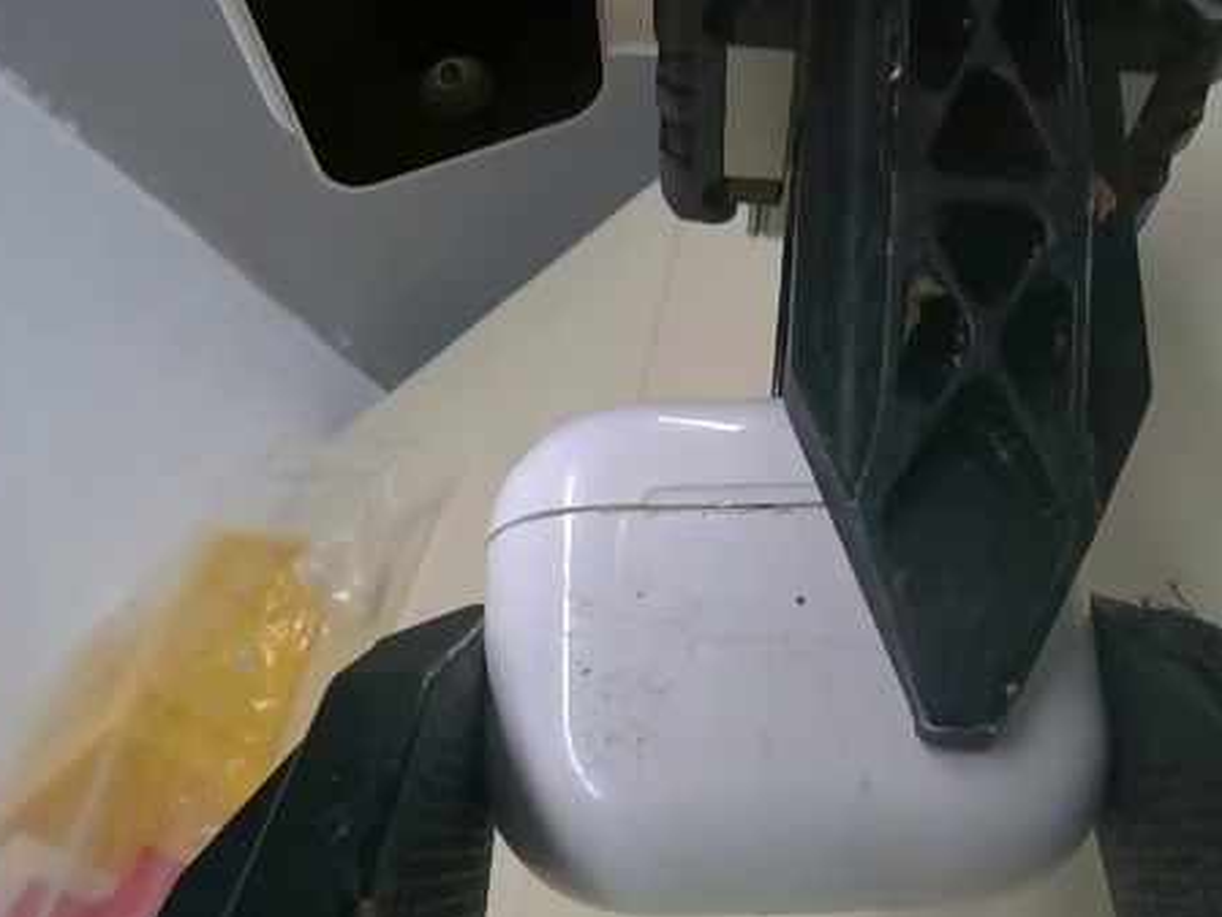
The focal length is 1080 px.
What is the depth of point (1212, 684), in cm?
7.5
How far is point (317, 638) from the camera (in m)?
0.514
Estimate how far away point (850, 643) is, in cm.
8.3
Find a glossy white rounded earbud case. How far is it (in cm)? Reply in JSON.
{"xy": [703, 681], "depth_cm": 8.3}
